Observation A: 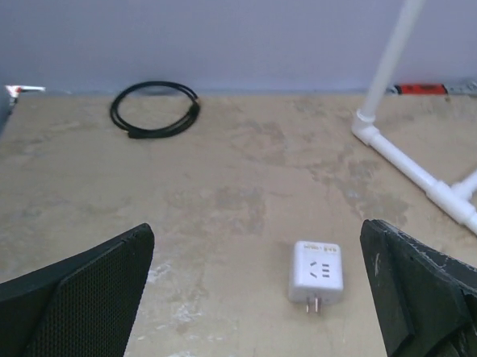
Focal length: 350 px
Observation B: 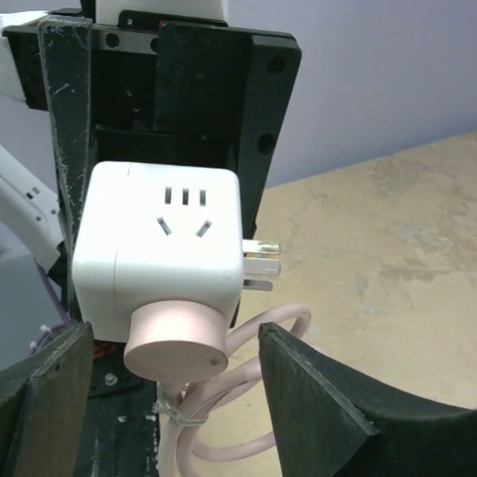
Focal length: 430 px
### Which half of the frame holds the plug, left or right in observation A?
Right

